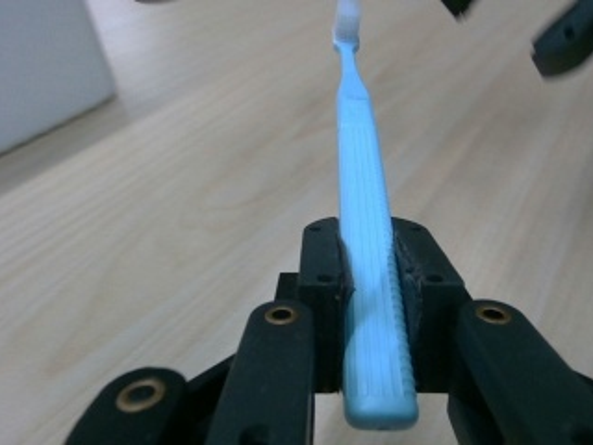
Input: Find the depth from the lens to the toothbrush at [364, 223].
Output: 9.6cm.
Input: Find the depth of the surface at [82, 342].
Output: 15.3cm.
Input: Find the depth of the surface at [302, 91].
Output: 27.2cm.
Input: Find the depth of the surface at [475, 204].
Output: 19.4cm.
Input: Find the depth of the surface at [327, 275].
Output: 7.7cm.
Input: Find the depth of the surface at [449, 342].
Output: 7.3cm.
